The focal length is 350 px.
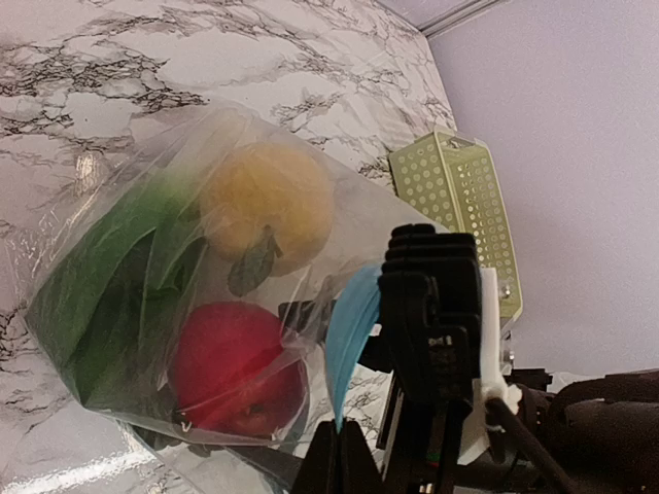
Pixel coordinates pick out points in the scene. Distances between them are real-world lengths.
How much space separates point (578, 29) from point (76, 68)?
0.816 metres

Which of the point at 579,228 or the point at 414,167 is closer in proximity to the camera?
the point at 414,167

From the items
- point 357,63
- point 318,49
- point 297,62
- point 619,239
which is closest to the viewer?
point 297,62

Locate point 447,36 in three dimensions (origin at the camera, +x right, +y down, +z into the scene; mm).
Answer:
(267, -521, 693)

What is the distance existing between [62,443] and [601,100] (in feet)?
2.863

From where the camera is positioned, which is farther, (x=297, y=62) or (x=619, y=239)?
(x=619, y=239)

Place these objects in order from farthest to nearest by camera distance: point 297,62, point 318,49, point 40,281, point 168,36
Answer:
point 318,49 → point 297,62 → point 168,36 → point 40,281

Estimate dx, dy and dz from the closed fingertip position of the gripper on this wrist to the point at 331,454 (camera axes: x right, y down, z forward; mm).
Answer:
(-2, -6, -20)

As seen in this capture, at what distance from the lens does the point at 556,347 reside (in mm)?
606

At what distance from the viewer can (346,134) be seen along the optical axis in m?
0.409

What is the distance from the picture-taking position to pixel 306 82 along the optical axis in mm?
377

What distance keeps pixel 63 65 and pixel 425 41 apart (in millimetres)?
728

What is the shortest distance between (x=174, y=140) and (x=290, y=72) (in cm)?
17.9

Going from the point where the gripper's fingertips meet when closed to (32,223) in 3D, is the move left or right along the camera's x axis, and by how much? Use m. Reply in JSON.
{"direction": "left", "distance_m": 0.203}

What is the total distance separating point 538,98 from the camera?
0.580 m

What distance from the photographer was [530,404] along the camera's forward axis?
139 millimetres

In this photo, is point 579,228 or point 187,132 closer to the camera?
point 187,132

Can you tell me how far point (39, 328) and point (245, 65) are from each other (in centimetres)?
30.4

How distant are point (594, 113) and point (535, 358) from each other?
51.7cm

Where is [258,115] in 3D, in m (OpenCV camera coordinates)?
(-0.076, -0.137, 0.320)

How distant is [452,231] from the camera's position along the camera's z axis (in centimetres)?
40.3

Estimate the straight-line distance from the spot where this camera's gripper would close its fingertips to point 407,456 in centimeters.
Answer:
4.2

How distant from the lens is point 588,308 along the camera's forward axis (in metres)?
0.556

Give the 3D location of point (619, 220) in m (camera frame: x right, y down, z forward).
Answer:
(0.531, -0.063, 0.501)

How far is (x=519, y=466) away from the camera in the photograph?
4.76 inches

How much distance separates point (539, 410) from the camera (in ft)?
0.448

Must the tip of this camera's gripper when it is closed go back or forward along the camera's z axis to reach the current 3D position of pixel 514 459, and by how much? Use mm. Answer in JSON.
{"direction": "forward", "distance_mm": 28}
